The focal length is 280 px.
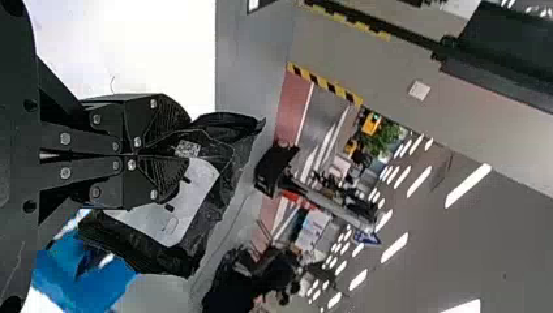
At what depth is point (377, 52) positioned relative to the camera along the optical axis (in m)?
2.187

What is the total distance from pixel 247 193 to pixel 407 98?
88.54 inches

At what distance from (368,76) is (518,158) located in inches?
49.50

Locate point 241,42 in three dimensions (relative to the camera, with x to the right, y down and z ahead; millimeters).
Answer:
(-238, -774, 1923)

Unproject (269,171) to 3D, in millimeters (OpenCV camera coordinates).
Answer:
(-89, 190, 3352)

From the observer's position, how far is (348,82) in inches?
97.39

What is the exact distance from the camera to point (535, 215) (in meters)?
2.695

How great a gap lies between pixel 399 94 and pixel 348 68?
1.545ft

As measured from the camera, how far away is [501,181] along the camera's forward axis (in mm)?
3607

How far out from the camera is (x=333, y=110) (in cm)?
557.7

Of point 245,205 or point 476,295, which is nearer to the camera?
point 476,295

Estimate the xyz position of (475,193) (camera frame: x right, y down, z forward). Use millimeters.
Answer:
(2909, 561, 4100)

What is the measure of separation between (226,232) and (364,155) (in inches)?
295.34

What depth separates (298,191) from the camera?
3506mm

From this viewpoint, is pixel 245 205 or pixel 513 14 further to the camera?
pixel 245 205

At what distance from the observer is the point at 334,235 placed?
29.013 ft

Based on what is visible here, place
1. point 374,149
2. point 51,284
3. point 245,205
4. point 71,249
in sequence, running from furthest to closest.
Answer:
point 374,149 → point 245,205 → point 71,249 → point 51,284

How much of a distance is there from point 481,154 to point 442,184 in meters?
3.845

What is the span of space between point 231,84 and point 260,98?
22.34 inches

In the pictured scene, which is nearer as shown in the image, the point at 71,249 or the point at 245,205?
the point at 71,249

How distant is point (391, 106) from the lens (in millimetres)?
2378

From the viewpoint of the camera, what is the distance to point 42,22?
283 millimetres

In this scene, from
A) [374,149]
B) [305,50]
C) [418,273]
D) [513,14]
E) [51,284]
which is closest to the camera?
[51,284]
